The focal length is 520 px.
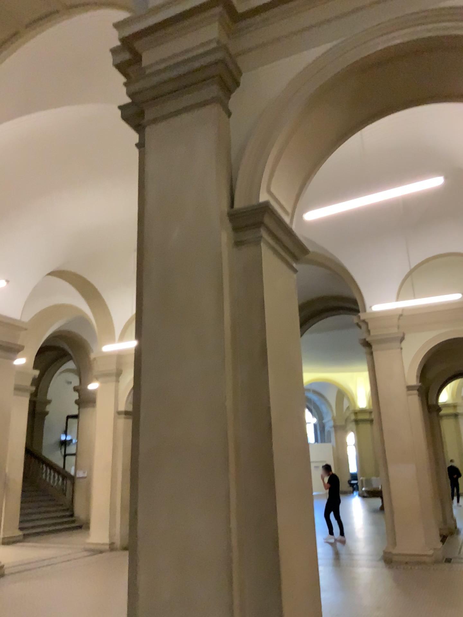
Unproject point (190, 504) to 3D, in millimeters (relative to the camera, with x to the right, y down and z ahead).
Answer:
(-202, 1018, 2607)

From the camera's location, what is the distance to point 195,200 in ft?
10.2

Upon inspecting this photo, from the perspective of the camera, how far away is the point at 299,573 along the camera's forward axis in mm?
2643

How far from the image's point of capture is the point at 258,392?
2830mm

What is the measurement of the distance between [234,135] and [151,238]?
0.86 metres

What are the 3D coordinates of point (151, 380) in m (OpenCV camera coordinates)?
(-0.44, 0.45, 2.93)

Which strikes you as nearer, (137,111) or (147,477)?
(147,477)

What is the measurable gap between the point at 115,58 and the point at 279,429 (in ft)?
9.37

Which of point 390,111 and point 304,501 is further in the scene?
point 390,111

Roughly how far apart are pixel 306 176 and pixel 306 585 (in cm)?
266

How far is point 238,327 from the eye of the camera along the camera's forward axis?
9.74ft

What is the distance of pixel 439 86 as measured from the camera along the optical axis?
3.34 m

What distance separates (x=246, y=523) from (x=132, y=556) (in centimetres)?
63

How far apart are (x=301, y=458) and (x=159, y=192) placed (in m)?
1.81

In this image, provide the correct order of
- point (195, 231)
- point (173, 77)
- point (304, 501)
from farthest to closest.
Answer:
point (173, 77)
point (195, 231)
point (304, 501)

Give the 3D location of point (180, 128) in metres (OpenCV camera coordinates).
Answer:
(-0.32, -1.12, 3.33)

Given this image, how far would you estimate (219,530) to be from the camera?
253cm

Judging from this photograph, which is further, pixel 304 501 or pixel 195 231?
pixel 195 231

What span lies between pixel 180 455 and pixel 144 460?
234mm

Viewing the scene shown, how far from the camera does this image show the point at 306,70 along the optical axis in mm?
3172

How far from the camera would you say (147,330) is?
3074 mm

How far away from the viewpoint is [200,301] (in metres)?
2.90

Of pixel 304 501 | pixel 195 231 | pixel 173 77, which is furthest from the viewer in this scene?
pixel 173 77
